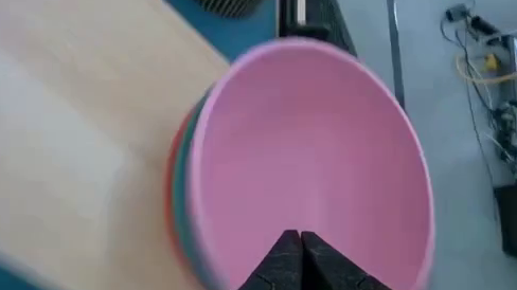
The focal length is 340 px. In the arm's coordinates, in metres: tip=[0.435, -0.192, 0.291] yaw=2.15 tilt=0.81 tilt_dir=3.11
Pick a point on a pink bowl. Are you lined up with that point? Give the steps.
Pink bowl: pixel (307, 163)
Spot straight below the gripper: (170, 265)
Offset right in the picture ≈ 0.058 m
Offset up in the picture ≈ 0.060 m
Picture right, in the arm's axes = (cos(yaw), sin(yaw)) = (cos(2.15), sin(2.15)) = (-0.547, 0.837)
Picture up, in the arm's axes = (-sin(yaw), cos(yaw)) = (-0.837, -0.547)
Move = offset right * picture right + offset up * picture up = 0.058 * (-0.547, 0.837) + 0.060 * (-0.837, -0.547) = (-0.082, 0.016) m
Target = tip + move = (0.435, -0.192) + (-0.082, 0.016) = (0.353, -0.176) m
Length of the move = sqrt((-0.082)^2 + 0.016^2) = 0.084 m
Lined up (within 0.02 m)? 0.084 >= 0.02, so no
